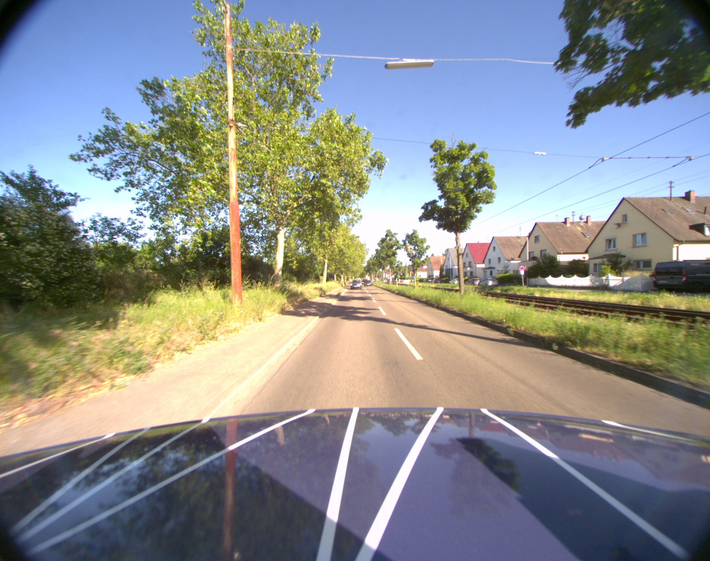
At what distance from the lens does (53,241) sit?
8.45 metres

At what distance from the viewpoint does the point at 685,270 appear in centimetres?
1894

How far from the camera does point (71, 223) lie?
29.3 ft

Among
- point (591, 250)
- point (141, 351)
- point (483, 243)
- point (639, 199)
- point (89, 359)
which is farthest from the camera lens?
point (483, 243)

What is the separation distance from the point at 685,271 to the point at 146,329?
3234 cm

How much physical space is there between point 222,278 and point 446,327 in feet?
56.6

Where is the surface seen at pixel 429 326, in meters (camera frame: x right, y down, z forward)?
(2.44, 1.46, 8.31)

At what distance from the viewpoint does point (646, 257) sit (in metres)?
26.4

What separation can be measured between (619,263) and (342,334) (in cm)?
3628

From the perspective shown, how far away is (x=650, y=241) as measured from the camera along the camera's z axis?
26043 mm

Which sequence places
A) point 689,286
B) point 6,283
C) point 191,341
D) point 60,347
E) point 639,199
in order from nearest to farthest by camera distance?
1. point 60,347
2. point 191,341
3. point 6,283
4. point 689,286
5. point 639,199

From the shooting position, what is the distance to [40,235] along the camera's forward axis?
26.0 ft

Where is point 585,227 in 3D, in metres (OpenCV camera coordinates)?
(37.56, -9.15, 40.87)

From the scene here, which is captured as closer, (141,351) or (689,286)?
(141,351)

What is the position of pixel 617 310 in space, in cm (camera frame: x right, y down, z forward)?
(1205, 125, 1151)

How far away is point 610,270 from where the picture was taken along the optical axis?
979 inches

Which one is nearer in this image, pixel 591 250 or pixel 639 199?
pixel 639 199

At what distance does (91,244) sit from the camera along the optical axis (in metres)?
11.3

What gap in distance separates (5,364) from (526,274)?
161ft

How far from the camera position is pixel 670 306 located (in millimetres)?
10668

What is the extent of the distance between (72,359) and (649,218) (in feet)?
138

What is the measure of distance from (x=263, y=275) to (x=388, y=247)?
2268 centimetres

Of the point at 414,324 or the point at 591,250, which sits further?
the point at 591,250
